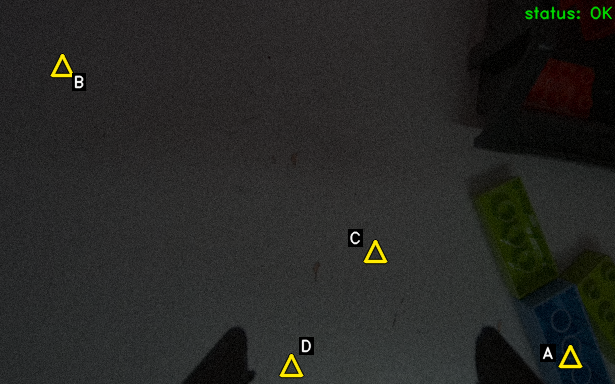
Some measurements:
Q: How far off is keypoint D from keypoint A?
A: 16.7 cm
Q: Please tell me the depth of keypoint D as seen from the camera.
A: 22.4 cm
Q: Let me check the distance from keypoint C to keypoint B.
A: 20.9 cm
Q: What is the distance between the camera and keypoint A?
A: 20.3 cm
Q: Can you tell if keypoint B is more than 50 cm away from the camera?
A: No
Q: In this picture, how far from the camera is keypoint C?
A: 22.2 cm
